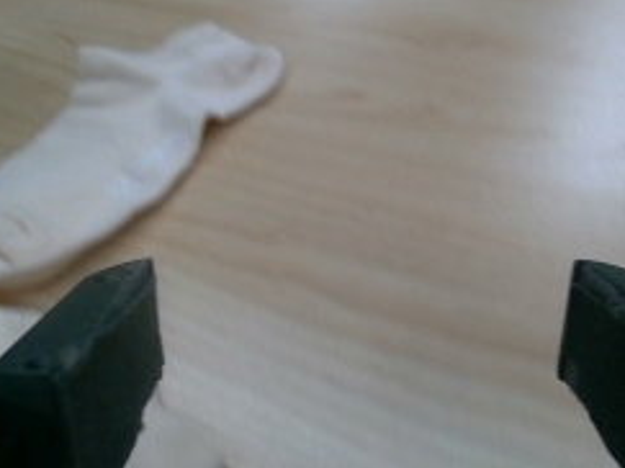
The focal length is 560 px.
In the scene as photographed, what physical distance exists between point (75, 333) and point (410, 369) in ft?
0.410

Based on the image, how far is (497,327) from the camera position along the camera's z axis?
0.601 feet

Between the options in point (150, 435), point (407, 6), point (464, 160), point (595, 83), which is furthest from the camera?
point (407, 6)

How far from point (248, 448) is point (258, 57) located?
205mm

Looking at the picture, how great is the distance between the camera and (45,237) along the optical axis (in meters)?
0.226

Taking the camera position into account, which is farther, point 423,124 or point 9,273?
point 423,124

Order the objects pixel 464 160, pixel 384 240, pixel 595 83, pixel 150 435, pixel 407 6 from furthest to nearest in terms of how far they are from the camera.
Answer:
1. pixel 407 6
2. pixel 595 83
3. pixel 464 160
4. pixel 384 240
5. pixel 150 435

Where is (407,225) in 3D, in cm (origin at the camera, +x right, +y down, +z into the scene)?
(3.7, -0.3, 21.5)

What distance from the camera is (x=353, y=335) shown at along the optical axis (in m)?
0.186

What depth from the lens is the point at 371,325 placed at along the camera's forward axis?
0.615 feet

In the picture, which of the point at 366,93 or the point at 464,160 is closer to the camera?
the point at 464,160

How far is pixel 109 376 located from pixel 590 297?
0.071 metres

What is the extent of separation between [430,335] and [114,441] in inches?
4.98

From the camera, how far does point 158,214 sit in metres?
0.229

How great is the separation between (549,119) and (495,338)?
116 millimetres

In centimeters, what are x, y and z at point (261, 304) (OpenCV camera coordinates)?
(-1.8, 2.5, 19.7)

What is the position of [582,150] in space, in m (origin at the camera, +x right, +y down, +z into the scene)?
(0.113, -0.035, 0.234)

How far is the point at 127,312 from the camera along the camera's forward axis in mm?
81

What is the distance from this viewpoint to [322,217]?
221 mm

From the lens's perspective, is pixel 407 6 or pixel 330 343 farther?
pixel 407 6

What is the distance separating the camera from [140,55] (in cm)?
30.6

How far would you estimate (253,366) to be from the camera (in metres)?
0.181
